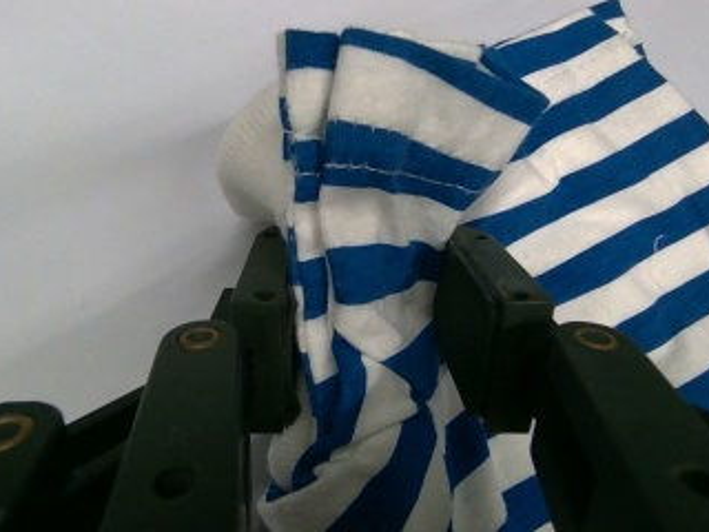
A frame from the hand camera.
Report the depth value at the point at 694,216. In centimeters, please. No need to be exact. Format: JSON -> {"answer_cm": 11}
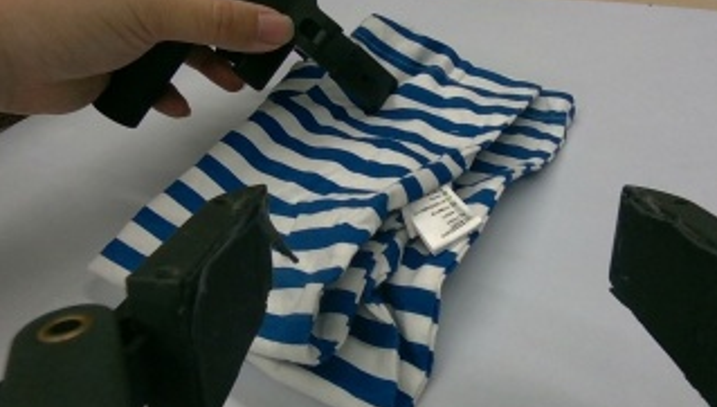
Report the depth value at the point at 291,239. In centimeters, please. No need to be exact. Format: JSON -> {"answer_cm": 20}
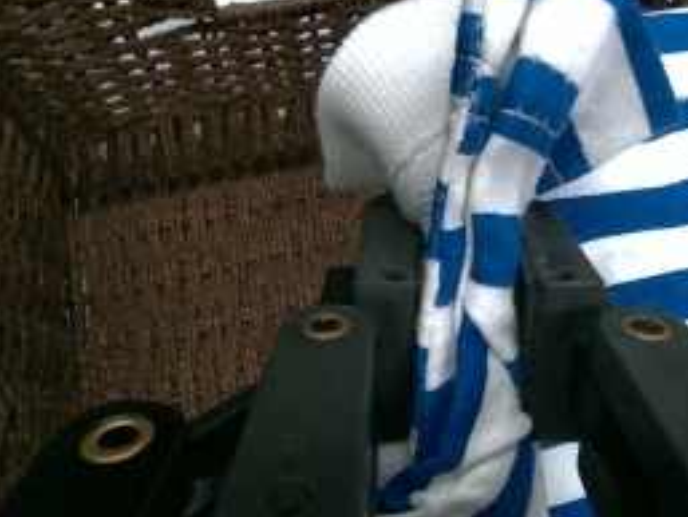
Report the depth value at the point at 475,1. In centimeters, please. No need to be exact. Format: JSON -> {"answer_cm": 8}
